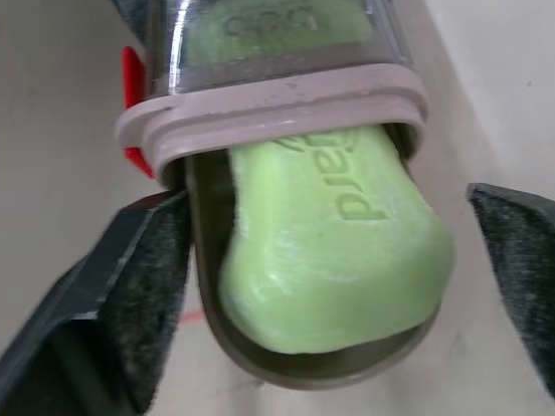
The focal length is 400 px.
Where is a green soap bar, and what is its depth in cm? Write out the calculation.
Position in the image: (333, 236)
Opposite edges: (224, 257), (443, 225)
Size in pixels = sqrt((443 - 224)^2 + (257 - 225)^2) = 221 px
Actual size ≈ 4.3 cm
Depth = focal length * actual size / size in pixels = 400 * 4.3 / 221 = 7.8 cm
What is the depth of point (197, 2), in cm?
8.8
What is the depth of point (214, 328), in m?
0.079
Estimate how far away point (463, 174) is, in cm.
12.3
